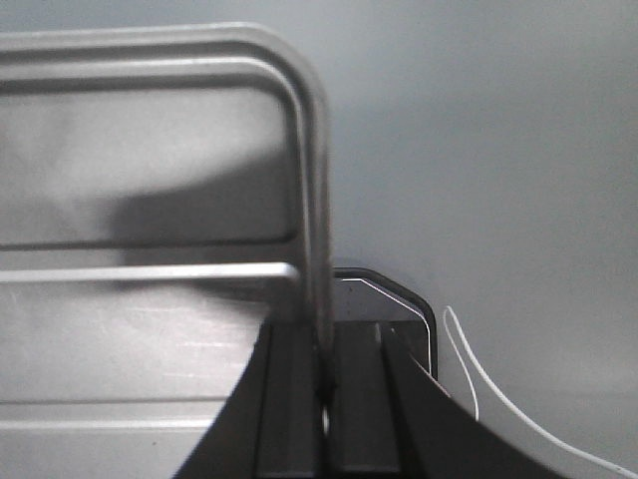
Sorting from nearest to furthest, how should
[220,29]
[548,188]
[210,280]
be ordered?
1. [220,29]
2. [210,280]
3. [548,188]

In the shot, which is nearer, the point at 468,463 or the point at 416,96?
the point at 468,463

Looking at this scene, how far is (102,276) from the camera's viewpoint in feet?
0.43

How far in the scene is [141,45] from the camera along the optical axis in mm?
111

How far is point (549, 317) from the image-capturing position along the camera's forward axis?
1057 mm

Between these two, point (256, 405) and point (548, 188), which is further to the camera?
point (548, 188)

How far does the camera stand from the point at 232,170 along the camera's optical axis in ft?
0.43

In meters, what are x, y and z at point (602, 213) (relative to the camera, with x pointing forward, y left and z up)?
(1.042, -0.596, 0.020)

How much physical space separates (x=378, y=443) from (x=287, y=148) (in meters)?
0.07

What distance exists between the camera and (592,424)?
1143 millimetres

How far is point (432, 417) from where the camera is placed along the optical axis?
82mm

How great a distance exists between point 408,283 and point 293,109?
2.974 ft

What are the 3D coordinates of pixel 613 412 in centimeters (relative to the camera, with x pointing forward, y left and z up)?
(114.9, -68.4, -43.9)

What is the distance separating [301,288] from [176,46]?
0.223 ft

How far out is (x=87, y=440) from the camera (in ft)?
0.48

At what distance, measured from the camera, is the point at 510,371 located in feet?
3.49

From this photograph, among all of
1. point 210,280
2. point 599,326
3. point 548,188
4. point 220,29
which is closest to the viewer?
point 220,29

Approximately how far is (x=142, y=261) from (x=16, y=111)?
0.05 m

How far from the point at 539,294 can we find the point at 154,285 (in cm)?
101.7

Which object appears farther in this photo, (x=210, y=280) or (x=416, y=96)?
(x=416, y=96)

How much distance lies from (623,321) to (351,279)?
2.112ft

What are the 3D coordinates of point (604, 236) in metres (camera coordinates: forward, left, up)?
(1.052, -0.606, -0.028)

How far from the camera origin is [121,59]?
0.381 feet
